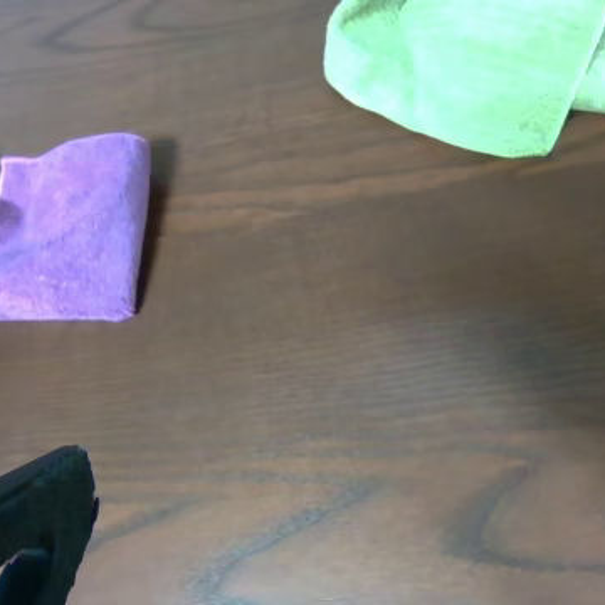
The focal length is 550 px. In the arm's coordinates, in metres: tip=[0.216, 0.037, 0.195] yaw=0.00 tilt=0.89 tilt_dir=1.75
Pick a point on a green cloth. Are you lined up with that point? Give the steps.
Green cloth: at (478, 69)
Going straight down, the gripper lands at: (443, 538)
Gap right in the image ≈ 0.042 m
Gap up in the image ≈ 0.284 m
Image right, in the arm's axes = (cos(yaw), sin(yaw)) = (cos(0.00), sin(0.00)) = (1.000, 0.000)
Image up, in the arm's axes = (-sin(yaw), cos(yaw)) = (0.000, 1.000)
Move = gap right × image right + gap up × image up = 0.042 × (1.000, 0.000) + 0.284 × (0.000, 1.000) = (0.042, 0.284) m
New position = tip + move = (0.216, 0.037) + (0.042, 0.284) = (0.258, 0.321) m
Length of the move = √(0.042² + 0.284²) = 0.287 m
Lined up (within 0.02 m)? 0.287 ≥ 0.02, so no
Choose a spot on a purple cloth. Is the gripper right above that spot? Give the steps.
Purple cloth: at (29, 257)
Going straight down, the gripper lands at: (443, 538)
Gap right in the image ≈ -0.257 m
Gap up in the image ≈ 0.167 m
Image right, in the arm's axes = (cos(yaw), sin(yaw)) = (cos(0.00), sin(0.00)) = (1.000, 0.000)
Image up, in the arm's axes = (-sin(yaw), cos(yaw)) = (0.000, 1.000)
Move = gap right × image right + gap up × image up = -0.257 × (1.000, 0.000) + 0.167 × (0.000, 1.000) = (-0.257, 0.167) m
New position = tip + move = (0.216, 0.037) + (-0.257, 0.167) = (-0.041, 0.204) m
Length of the move = √((-0.257)² + 0.167²) = 0.306 m
Lined up (within 0.02 m)? 0.306 ≥ 0.02, so no
